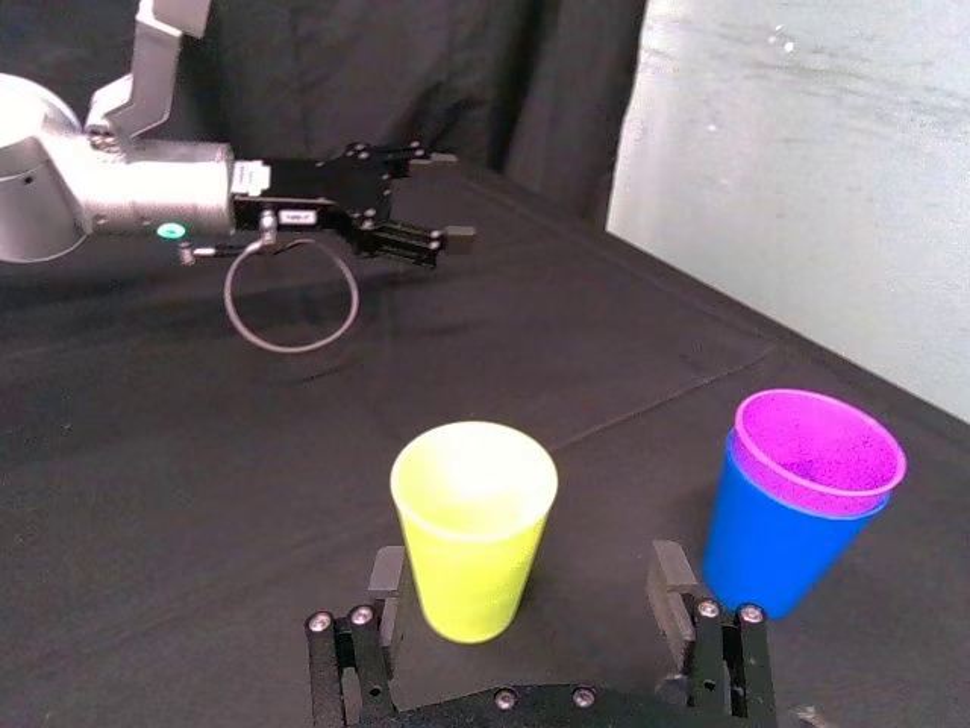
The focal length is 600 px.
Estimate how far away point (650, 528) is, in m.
0.322
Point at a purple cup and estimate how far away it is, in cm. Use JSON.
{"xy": [813, 451], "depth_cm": 27.5}
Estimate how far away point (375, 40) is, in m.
0.753
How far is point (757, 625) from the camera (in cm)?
14.8
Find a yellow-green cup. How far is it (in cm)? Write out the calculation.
Pixel: (473, 484)
Edges: (426, 620), (493, 423)
Size in pixels = √((493 − 426)² + (620 − 423)²) = 208 px
True size ≈ 9.2 cm
Distance = focal length × true size / size in pixels = 600 × 9.2 / 208 = 26.5 cm
